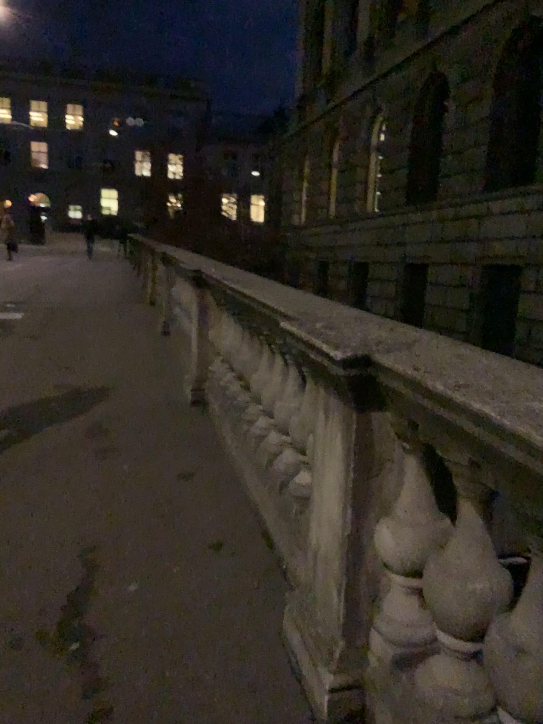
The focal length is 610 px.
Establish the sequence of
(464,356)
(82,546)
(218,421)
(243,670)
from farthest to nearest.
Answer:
(218,421) → (82,546) → (243,670) → (464,356)

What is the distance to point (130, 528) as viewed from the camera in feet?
8.95

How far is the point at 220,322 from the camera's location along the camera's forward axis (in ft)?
13.6

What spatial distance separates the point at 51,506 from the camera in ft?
9.61

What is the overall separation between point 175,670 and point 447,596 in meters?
0.94

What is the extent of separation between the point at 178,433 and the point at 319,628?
240cm

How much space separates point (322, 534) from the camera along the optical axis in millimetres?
1846

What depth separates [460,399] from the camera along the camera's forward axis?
1091 millimetres

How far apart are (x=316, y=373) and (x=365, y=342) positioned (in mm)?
274

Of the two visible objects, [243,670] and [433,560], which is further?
[243,670]

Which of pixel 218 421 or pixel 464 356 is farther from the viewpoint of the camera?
pixel 218 421

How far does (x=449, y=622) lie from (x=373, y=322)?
817 mm

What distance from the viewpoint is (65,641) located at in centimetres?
198

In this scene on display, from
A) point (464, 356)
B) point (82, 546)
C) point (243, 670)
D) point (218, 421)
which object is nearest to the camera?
point (464, 356)

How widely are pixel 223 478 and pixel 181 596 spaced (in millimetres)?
1128

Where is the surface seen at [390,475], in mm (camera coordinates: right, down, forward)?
(319, 322, 1612)

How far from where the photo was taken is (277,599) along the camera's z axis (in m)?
2.24

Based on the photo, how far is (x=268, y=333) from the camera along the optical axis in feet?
10.2

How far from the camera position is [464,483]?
1292 mm

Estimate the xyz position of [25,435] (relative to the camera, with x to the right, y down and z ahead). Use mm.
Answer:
(-1594, 531, 3949)

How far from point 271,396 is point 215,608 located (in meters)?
1.04

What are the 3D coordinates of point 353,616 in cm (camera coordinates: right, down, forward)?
(23, 74, 170)
